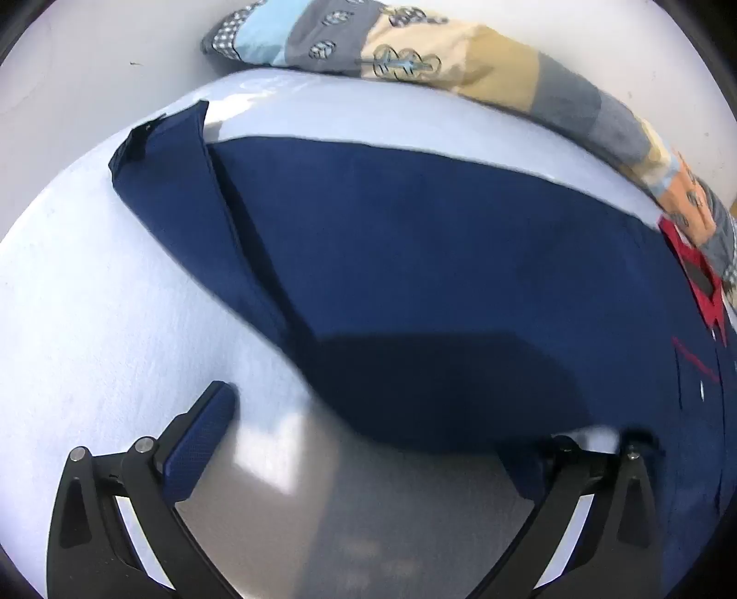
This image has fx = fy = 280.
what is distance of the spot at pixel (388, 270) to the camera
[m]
It's 0.122 metres away.
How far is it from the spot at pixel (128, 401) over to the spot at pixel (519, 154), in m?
Around 0.349 metres.
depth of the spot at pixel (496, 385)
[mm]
93 millimetres.
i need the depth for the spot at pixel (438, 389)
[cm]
Roughly 9.5 centimetres.
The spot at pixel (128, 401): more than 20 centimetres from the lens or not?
No.
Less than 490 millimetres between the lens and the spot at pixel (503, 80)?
Yes.
